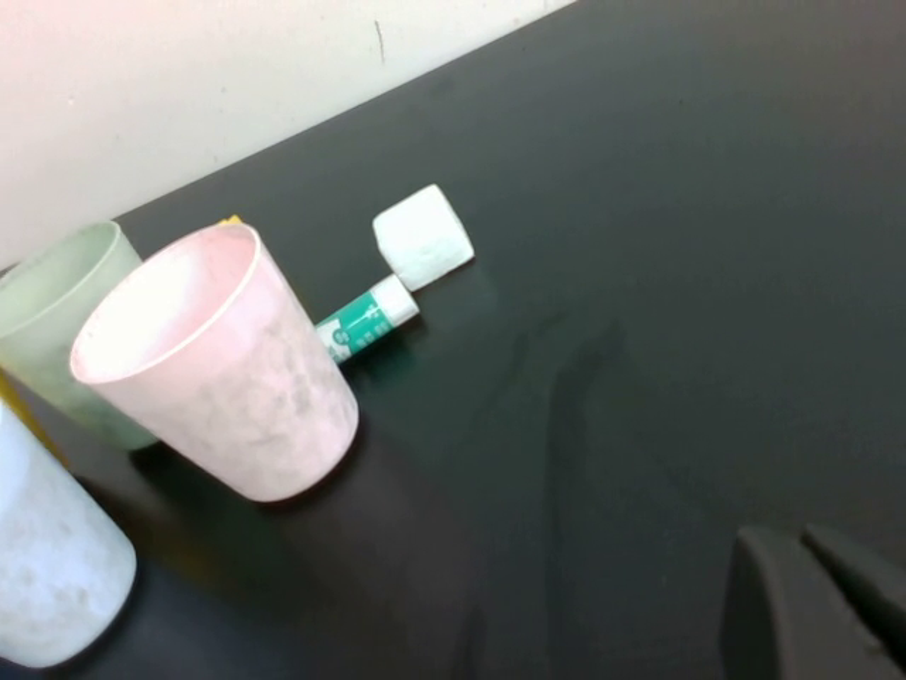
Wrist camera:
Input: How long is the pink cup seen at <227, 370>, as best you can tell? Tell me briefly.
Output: My estimate is 95 mm.
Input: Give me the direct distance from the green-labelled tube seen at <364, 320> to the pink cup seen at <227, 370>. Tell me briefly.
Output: It's about 86 mm.
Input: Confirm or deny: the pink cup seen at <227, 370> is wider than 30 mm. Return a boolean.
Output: True
